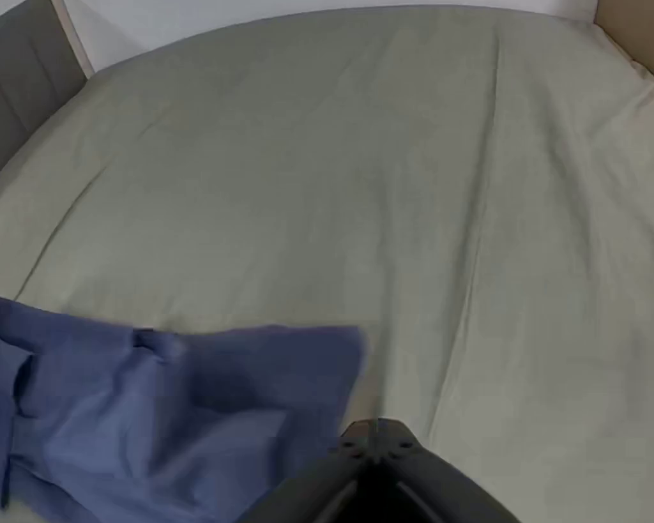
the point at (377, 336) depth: 9.3 inches
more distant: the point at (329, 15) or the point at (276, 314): the point at (329, 15)
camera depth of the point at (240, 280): 11.4 inches
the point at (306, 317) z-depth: 10.1 inches
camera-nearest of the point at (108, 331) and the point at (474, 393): the point at (474, 393)
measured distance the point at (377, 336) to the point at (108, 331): 8.9 inches
